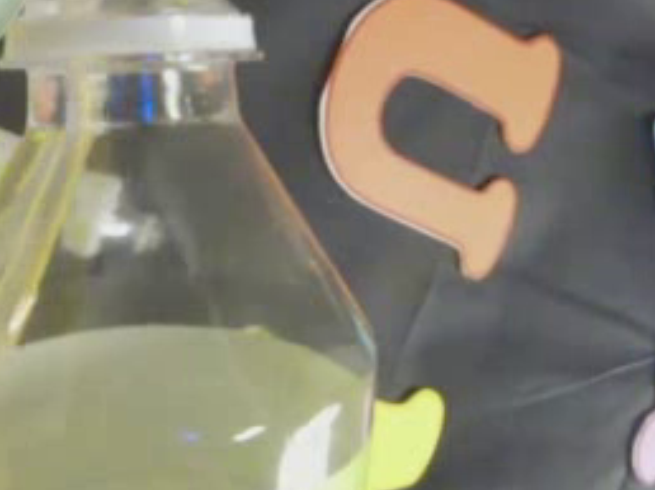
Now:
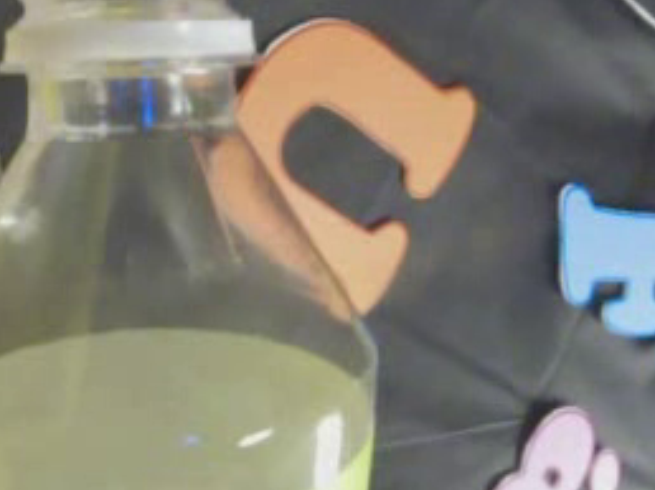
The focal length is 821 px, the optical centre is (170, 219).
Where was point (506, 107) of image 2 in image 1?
[589, 48]
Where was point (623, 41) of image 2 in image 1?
out of view
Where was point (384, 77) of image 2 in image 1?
[466, 37]
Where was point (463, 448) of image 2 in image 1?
[603, 392]
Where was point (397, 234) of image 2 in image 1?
[505, 190]
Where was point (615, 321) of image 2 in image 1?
out of view
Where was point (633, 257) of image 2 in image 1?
out of view
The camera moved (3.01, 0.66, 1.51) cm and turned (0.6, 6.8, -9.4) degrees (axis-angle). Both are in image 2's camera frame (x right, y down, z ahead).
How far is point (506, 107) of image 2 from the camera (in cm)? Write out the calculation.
Same point in image 1: (589, 48)
Lens distortion: too large to triangulate
Depth by eye ≈ 100.1 cm
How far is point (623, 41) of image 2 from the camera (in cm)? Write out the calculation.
Same point in image 1: out of view, so can't triangulate
Depth by eye ≈ 106.1 cm
